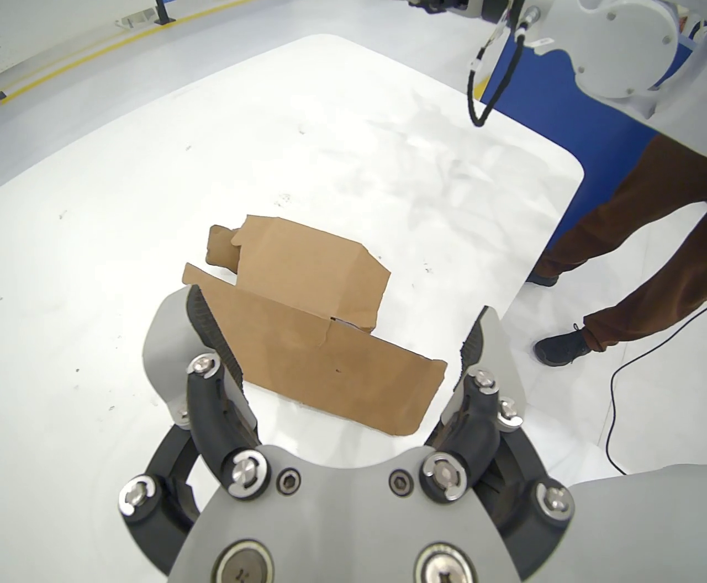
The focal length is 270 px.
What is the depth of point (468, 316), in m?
0.274
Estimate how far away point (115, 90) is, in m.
1.469
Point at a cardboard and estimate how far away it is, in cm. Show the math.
Pixel: (302, 280)
Endpoints: (186, 266), (445, 368)
Size in the image = √((445 - 186)² + (368 - 266)²) = 278 px
Physical size ≈ 22.5 cm
Depth = focal length · physical size / size in the image = 270 · 22.5 / 278 = 21.9 cm
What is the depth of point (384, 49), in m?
1.914
